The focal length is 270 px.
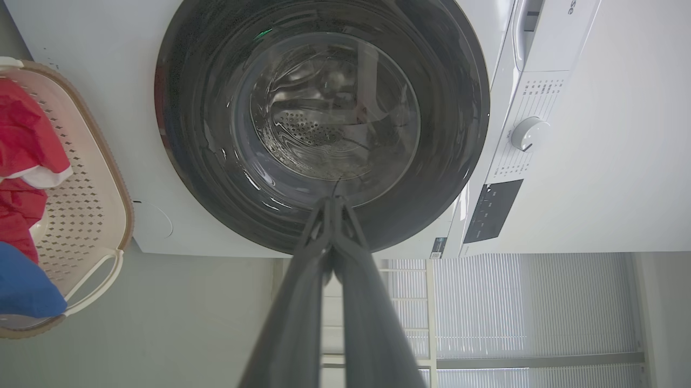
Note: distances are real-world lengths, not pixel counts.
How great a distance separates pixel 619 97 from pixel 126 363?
3.760 ft

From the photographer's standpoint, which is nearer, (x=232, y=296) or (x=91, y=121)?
(x=91, y=121)

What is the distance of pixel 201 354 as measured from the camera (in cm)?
91.2

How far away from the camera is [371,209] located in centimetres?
49.8

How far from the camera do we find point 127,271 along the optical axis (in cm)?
61.1

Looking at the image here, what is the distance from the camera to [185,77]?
1.169 feet

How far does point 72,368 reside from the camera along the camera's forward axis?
468mm

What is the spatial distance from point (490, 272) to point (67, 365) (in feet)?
7.06

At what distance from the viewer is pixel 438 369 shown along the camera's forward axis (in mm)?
1842

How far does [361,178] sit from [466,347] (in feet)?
6.45

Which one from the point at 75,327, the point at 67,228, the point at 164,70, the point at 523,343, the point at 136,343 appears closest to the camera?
the point at 164,70

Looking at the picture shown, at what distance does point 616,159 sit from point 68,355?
1115 mm

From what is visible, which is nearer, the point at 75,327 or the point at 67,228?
the point at 67,228

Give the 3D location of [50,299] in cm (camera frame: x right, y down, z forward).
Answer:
(-35.3, 13.7, 29.7)

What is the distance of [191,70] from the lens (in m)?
0.35

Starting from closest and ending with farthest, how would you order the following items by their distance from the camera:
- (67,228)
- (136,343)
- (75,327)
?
(67,228)
(75,327)
(136,343)

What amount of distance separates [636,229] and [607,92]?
43.9 centimetres

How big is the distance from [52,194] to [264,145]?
1.144 feet

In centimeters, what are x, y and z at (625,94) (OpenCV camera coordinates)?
(47.3, -15.6, 41.6)

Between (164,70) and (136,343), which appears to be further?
(136,343)

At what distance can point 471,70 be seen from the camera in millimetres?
348

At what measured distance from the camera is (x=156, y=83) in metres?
0.36

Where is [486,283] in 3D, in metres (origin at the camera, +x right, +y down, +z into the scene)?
(1.039, 0.704, 1.895)
